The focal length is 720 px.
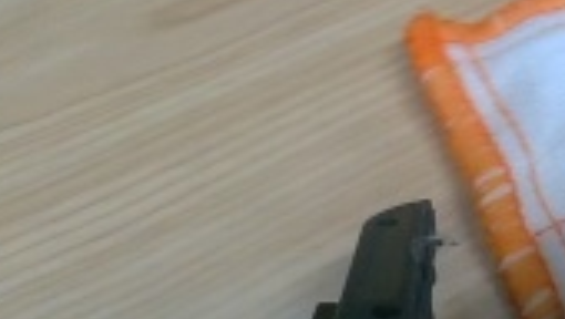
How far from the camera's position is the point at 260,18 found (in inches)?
6.18

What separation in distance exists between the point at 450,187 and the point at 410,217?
1.20 inches

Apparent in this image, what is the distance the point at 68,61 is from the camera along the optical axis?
16.4 cm

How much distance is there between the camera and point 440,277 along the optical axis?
11.5 cm

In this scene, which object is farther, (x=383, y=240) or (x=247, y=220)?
(x=247, y=220)

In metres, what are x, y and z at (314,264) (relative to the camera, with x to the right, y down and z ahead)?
(0.006, 0.018, 0.122)

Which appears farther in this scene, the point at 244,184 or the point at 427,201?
the point at 244,184

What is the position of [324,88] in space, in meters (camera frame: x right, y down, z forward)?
(0.009, -0.014, 0.143)

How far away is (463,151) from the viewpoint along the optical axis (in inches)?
4.94

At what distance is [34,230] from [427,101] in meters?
0.075

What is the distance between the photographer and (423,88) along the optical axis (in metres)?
0.136

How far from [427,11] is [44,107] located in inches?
3.08

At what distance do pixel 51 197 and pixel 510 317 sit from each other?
8.7cm

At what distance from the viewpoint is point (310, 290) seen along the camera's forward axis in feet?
0.394

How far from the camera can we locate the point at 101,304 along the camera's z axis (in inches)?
5.11

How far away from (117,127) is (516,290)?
8.3 cm

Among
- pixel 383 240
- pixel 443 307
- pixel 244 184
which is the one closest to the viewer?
pixel 383 240

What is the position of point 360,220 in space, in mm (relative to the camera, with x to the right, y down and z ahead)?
(14, 11, 124)

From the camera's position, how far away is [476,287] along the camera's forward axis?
11.2 centimetres

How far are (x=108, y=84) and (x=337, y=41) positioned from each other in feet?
0.153

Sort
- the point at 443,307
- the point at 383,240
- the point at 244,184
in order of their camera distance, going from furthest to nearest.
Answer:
the point at 244,184
the point at 443,307
the point at 383,240

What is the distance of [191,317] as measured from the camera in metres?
0.124

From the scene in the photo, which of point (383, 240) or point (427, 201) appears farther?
point (427, 201)
